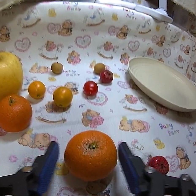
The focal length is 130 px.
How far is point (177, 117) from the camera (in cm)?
20.0
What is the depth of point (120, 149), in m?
0.11
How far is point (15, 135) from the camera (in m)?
0.15
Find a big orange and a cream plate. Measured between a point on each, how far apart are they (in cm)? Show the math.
Big orange: pixel (90, 155), depth ~ 9.9 cm
Cream plate: pixel (165, 83), depth ~ 26.4 cm
Gap across the image ~ 20.7 cm
Depth gap = 26.4 - 9.9 = 16.5 cm
Distance = sqrt(gap across the image**2 + depth gap**2) = sqrt(20.7**2 + 16.5**2) = 26.5 cm
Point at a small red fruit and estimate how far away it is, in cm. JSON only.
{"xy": [158, 165], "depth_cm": 11.7}
